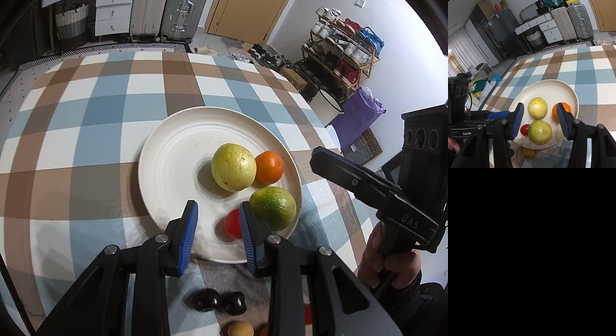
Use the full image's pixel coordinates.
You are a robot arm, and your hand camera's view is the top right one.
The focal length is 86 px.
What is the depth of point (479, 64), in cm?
172.1
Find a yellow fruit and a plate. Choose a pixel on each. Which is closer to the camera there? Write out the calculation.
Yellow fruit: pixel (537, 107), depth ≈ 18.2 cm
Plate: pixel (550, 87), depth ≈ 25.6 cm
Compare the depths: 18.2 < 25.6
Answer: yellow fruit
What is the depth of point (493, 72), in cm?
174.3
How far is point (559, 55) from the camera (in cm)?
40.2
